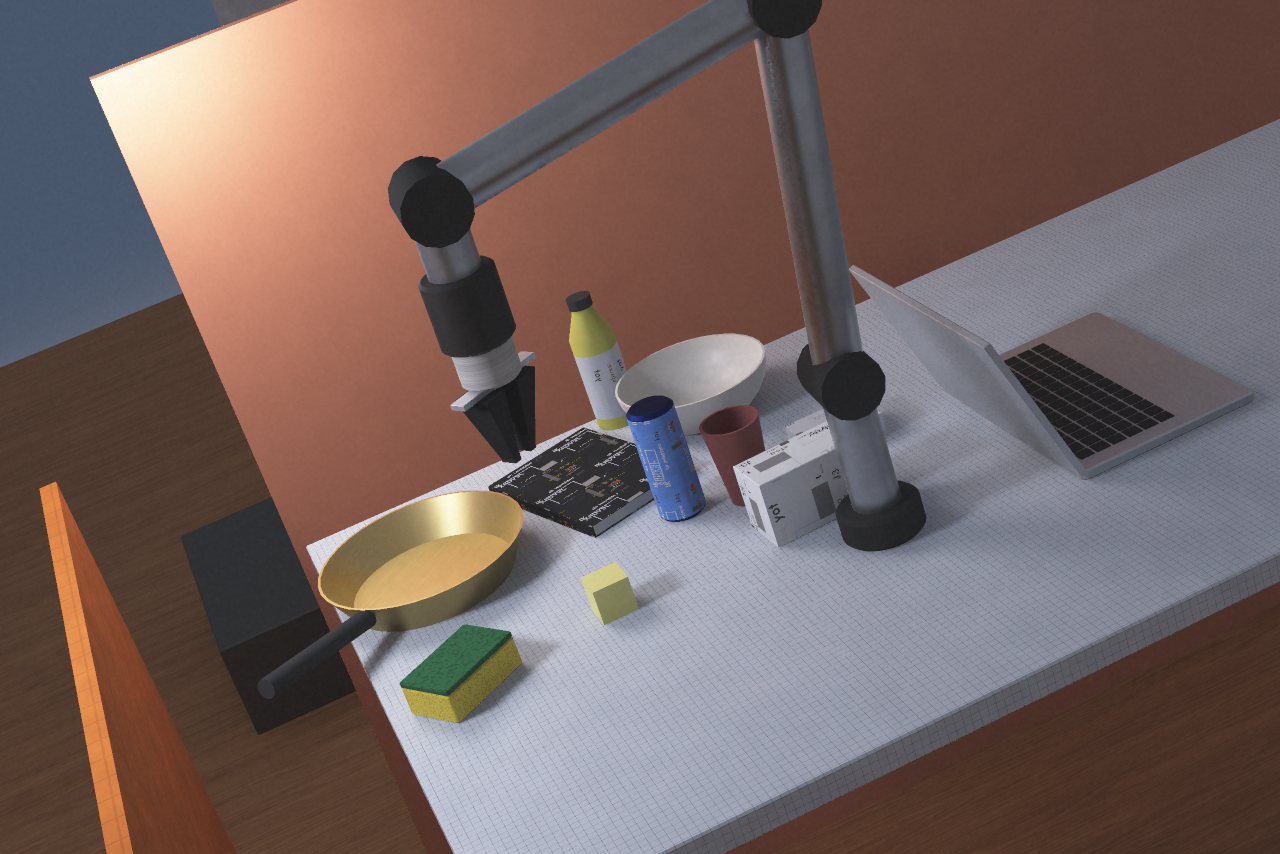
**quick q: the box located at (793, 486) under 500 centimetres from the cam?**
yes

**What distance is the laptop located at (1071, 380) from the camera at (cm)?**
Somewhere near 220 centimetres.

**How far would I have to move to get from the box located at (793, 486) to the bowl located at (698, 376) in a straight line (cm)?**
Just about 43 centimetres.

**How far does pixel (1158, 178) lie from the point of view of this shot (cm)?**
Maybe 265 centimetres.

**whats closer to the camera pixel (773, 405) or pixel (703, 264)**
pixel (773, 405)

